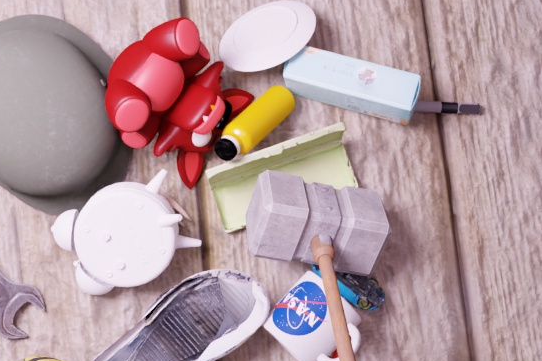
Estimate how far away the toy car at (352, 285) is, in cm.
117.8
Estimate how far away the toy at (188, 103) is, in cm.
114.1
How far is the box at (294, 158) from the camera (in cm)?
117.6
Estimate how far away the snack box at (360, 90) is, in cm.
119.1
